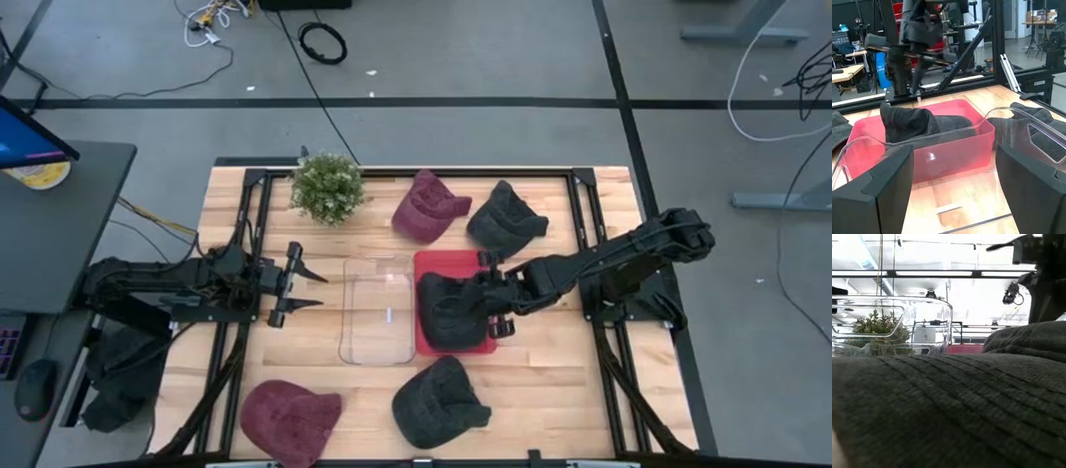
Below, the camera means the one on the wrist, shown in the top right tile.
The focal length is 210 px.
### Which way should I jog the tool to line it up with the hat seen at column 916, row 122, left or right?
left

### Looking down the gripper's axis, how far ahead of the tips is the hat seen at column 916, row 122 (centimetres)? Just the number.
25.8

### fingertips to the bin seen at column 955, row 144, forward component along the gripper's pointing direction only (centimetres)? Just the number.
22.1

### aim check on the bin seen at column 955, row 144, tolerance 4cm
no

